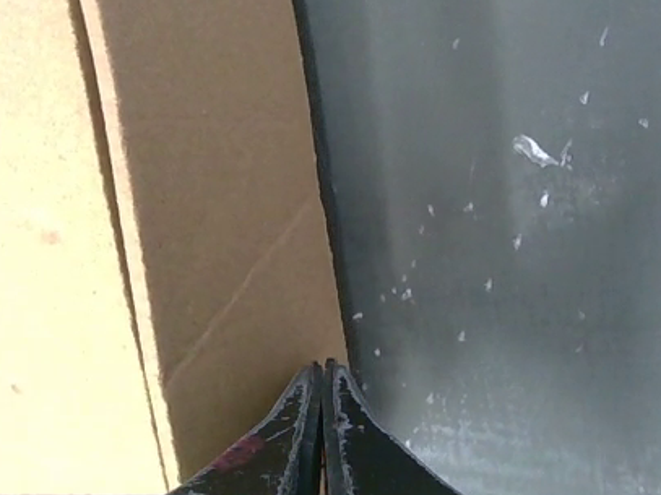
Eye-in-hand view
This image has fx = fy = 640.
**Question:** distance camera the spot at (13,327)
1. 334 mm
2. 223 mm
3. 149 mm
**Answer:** 3

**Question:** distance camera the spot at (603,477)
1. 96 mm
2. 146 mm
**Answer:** 2

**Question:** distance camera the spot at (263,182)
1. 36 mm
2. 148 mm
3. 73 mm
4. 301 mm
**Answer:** 2

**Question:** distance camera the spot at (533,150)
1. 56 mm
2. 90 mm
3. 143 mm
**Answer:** 3

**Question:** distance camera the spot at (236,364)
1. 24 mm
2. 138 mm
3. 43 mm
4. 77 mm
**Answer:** 2

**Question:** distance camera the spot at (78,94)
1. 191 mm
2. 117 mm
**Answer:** 2

